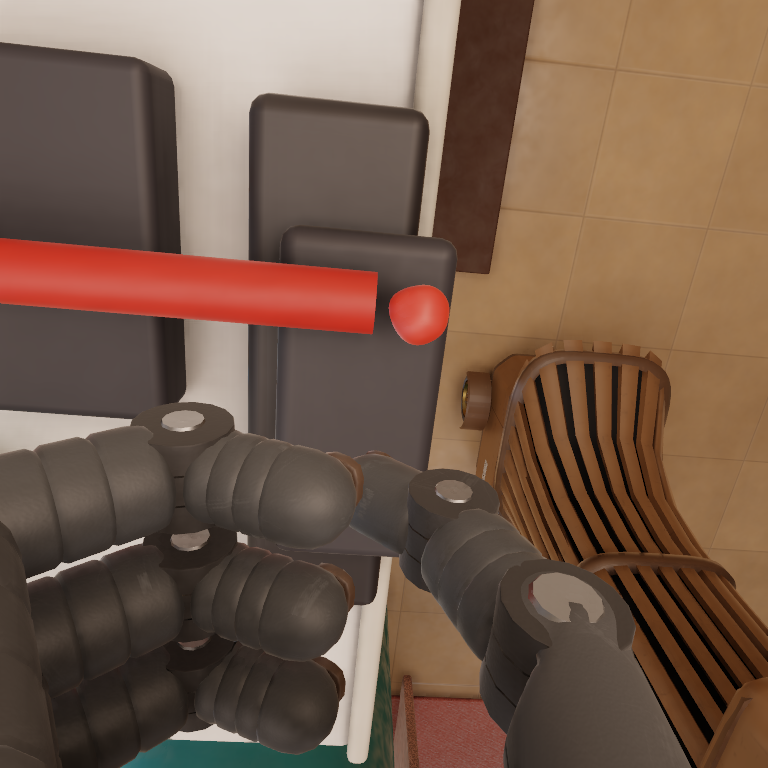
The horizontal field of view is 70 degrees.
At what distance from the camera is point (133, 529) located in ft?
0.260

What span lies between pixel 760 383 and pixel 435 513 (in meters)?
1.652

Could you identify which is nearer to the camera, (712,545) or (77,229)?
(77,229)

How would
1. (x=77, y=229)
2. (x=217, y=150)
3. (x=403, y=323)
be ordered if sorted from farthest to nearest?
(x=217, y=150) → (x=77, y=229) → (x=403, y=323)

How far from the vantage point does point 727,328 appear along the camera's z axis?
1.380m

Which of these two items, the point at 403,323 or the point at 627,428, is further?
the point at 627,428

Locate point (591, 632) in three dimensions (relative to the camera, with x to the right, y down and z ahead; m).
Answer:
(0.031, 0.037, 0.081)

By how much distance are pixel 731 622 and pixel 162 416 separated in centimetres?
90.1

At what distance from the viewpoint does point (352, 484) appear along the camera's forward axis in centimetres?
8.5

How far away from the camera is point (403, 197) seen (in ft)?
0.929

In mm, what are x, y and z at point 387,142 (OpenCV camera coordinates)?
(2, -121, 273)

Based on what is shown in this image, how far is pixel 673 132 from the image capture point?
1.208 meters

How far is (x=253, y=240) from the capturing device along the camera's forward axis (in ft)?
0.955

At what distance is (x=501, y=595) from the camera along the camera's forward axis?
0.088 metres

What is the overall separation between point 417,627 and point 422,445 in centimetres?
158.0

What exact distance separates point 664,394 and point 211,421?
48.08 inches

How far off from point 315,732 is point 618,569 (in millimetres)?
861

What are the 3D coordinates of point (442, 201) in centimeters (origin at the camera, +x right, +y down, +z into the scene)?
(13.2, -41.0, 123.0)

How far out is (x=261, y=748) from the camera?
91.1 cm

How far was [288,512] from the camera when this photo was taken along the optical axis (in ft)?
0.257

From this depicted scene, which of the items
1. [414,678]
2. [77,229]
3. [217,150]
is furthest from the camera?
[414,678]

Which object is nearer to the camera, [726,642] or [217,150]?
[217,150]

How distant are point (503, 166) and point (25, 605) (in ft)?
4.227
